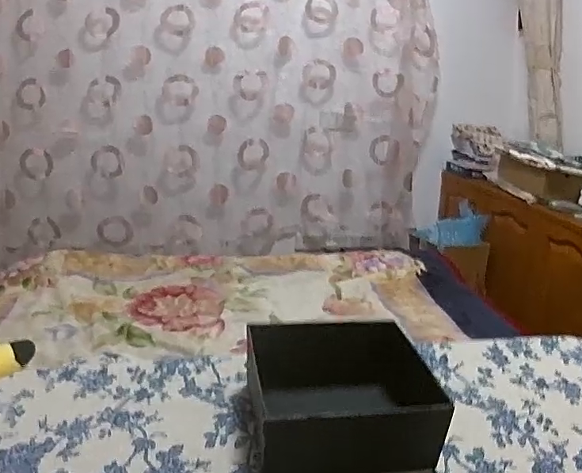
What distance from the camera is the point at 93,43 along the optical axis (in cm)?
192.4

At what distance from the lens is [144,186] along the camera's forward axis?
2.139m

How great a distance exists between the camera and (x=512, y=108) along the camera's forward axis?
2.376m

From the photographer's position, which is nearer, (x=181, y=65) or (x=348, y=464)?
(x=348, y=464)

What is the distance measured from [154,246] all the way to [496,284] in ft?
5.080

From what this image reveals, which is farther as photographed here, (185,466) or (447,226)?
(447,226)

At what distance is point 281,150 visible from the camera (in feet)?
7.391

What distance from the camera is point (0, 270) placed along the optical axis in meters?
2.046

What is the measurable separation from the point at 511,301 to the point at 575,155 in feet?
2.677

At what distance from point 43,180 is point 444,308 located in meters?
1.752

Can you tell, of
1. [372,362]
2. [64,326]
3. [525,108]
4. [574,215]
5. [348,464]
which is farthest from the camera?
[525,108]

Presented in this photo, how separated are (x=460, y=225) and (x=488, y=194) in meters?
0.215

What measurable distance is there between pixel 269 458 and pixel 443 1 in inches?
98.84

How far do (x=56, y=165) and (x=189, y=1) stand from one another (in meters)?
0.941

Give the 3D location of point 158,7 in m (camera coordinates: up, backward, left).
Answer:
(1.056, -1.957, 0.545)

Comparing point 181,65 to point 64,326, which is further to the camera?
point 181,65

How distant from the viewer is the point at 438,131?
7.925ft

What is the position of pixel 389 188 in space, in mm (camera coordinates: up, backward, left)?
(246, -2364, -477)

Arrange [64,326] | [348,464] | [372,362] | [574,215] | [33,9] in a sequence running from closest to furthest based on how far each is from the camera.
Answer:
[348,464]
[372,362]
[64,326]
[574,215]
[33,9]

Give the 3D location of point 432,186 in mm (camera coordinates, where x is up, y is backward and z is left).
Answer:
(286, -2480, -733)

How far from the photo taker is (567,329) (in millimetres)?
1557

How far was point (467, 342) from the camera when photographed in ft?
1.627

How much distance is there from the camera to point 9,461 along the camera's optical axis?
288 millimetres
